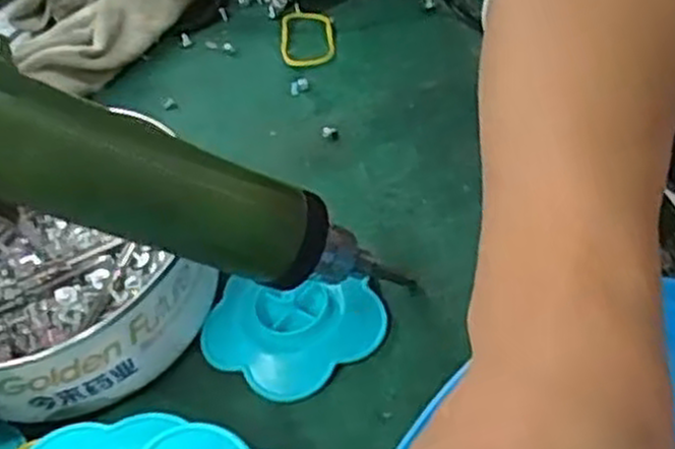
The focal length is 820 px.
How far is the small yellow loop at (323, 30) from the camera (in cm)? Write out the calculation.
Endpoints: (307, 11), (307, 70)
Physical span ≈ 3.7 cm
Span in pixels = 70 − 11 = 59 px
Depth = focal length × physical span / span in pixels = 820 × 3.7 / 59 = 51.4 cm
